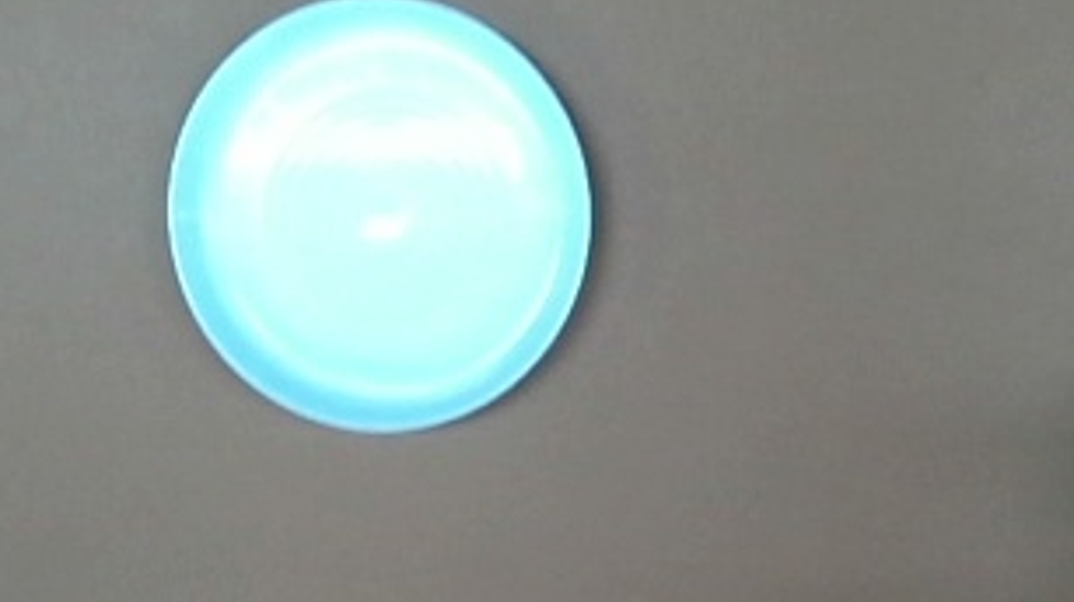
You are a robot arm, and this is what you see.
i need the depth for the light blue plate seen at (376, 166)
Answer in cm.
59.3cm
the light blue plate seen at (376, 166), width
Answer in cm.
18.6cm
